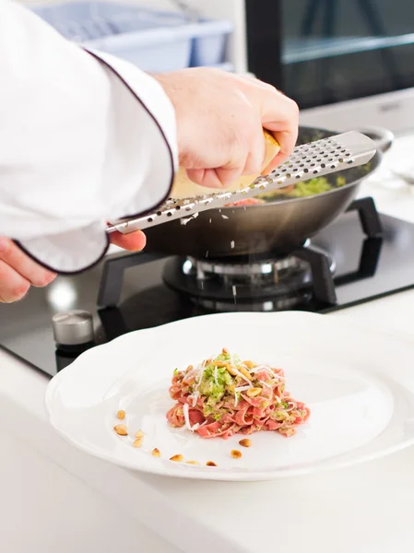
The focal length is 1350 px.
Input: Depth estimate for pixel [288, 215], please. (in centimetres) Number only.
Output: 122.9
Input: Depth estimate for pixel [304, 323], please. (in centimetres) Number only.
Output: 114.0
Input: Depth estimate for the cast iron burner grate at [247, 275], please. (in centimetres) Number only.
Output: 130.9
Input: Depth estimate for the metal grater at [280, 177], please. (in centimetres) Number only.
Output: 106.4
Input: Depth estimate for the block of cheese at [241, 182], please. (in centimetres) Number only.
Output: 100.5
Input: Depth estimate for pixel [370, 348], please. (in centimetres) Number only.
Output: 109.5
